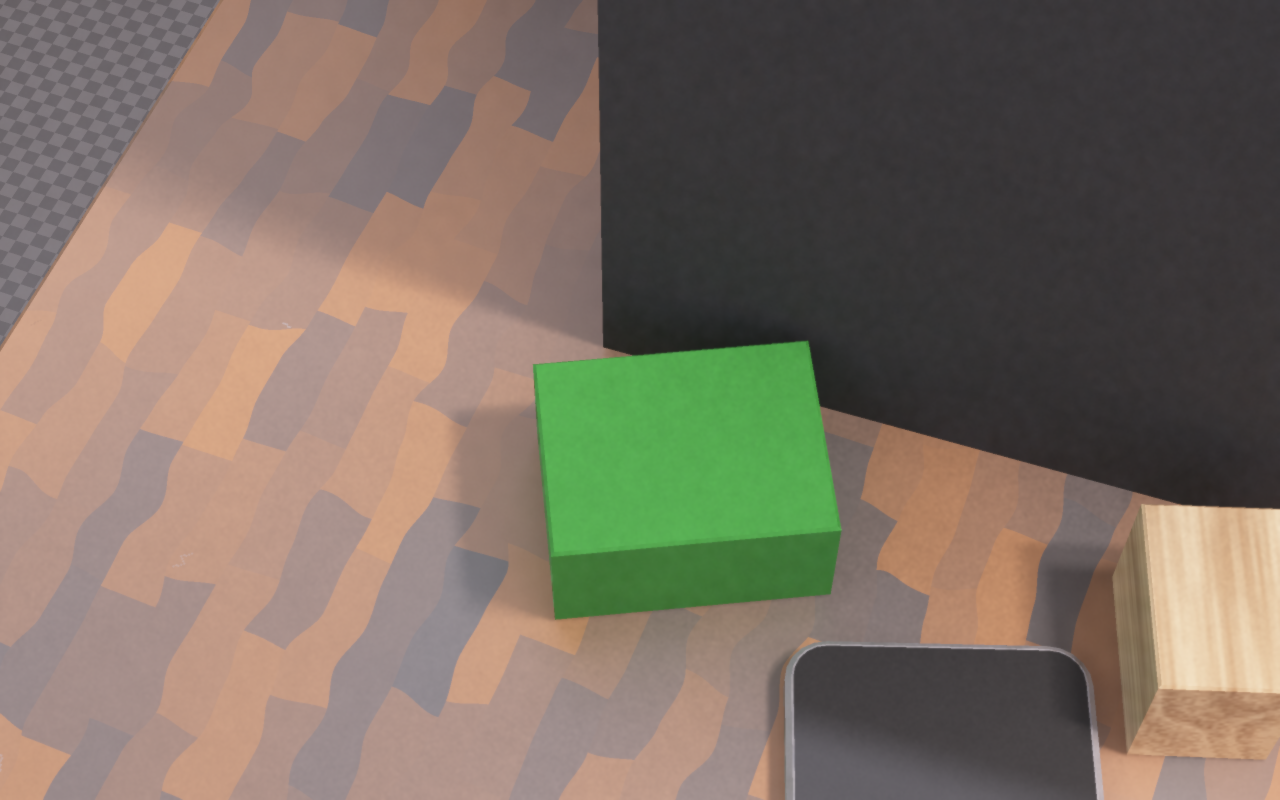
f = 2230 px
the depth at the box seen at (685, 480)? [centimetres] The camera is 54.3 centimeters from the box seen at (685, 480).
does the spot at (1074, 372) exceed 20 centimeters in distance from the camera Yes
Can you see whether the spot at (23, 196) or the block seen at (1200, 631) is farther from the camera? The spot at (23, 196) lies farther out.
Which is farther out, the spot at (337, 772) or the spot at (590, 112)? The spot at (590, 112) lies farther out.
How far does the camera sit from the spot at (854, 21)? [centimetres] Around 46.9 centimeters.
